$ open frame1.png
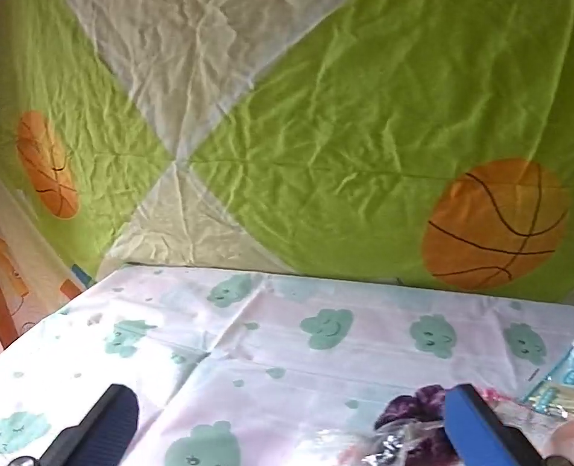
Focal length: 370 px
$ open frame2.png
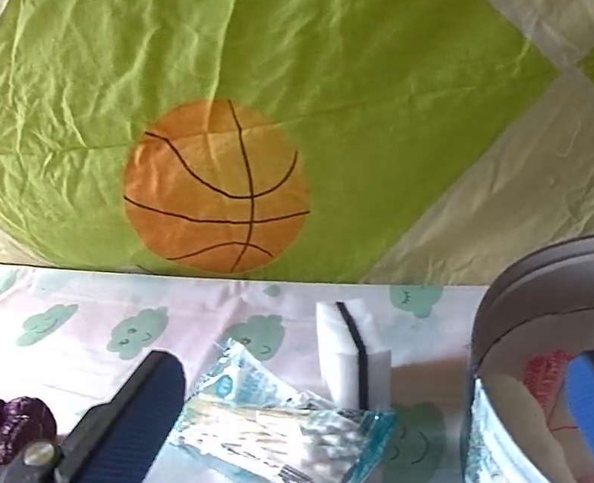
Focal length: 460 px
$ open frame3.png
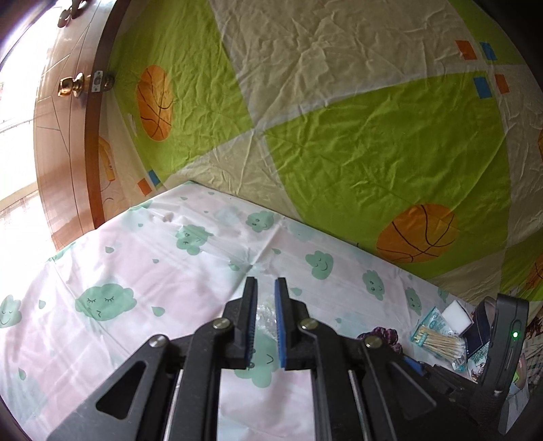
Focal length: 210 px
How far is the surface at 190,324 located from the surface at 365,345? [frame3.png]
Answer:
6.0 inches
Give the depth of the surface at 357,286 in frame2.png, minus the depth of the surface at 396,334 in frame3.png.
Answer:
7.2 inches
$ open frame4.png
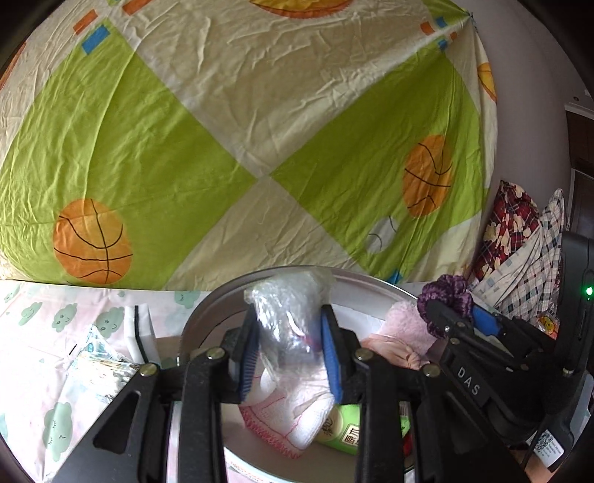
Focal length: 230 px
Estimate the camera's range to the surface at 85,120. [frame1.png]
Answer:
15.0 inches
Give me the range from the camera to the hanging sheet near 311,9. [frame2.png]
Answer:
10.1 inches
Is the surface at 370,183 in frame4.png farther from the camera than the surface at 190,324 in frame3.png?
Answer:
Yep
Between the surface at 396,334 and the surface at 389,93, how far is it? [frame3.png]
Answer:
11.7 inches
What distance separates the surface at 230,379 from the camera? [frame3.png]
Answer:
5.3 inches
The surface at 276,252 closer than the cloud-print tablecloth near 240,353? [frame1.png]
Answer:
Nope
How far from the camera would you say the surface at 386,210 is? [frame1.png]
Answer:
12.9 inches
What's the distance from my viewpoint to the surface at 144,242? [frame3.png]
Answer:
9.1 inches
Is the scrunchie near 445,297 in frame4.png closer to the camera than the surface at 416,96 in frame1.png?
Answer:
Yep
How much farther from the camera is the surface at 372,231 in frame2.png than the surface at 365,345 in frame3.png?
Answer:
11.0 inches
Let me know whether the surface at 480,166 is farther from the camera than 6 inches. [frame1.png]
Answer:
Yep
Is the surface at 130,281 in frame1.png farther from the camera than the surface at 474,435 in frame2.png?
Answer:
Yep
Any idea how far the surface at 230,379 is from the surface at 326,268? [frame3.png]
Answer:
8.2 inches
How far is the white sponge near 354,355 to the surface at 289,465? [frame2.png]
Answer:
2.3 inches
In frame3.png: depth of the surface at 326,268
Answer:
11.5 inches
